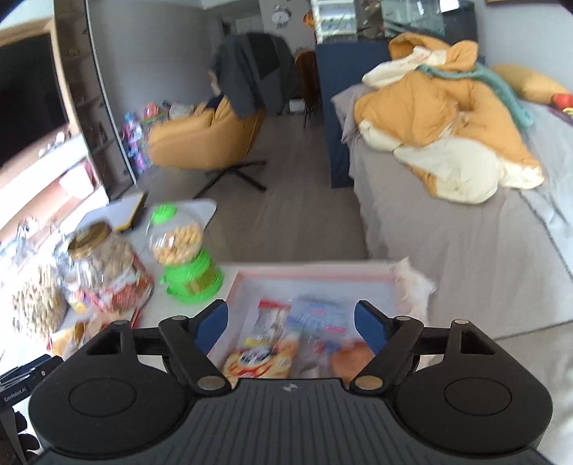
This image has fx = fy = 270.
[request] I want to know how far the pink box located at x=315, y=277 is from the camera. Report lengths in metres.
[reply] 0.315 metres
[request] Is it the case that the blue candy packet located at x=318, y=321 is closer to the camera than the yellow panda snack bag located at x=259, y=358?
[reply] no
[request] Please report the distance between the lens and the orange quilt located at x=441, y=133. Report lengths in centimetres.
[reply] 67.2 centimetres
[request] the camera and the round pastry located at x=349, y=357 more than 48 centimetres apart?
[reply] no
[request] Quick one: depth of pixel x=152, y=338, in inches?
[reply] 3.1 inches
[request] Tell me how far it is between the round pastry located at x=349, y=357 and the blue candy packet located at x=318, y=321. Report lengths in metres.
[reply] 0.063 metres
